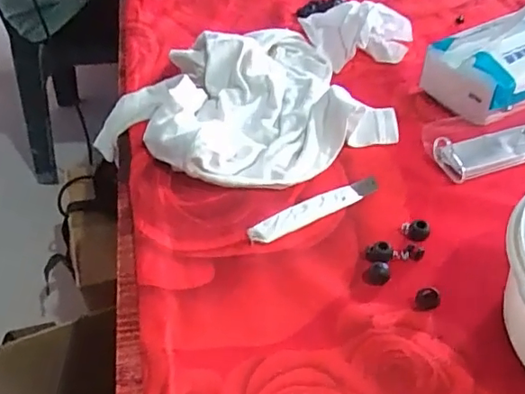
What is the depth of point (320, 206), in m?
0.423
